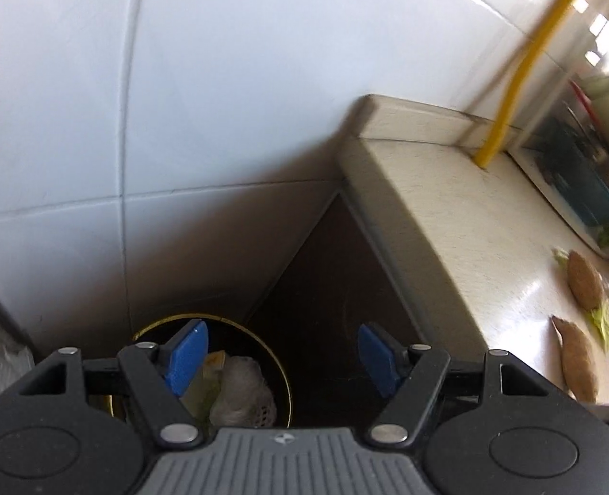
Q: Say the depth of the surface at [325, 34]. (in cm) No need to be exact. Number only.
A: 22
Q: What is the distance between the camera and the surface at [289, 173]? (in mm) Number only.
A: 344
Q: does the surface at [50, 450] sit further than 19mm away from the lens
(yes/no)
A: yes
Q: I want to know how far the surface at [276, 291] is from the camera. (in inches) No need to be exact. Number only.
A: 22
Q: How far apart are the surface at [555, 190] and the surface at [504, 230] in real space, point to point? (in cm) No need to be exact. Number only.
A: 24
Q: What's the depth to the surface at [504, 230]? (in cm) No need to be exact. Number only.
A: 33
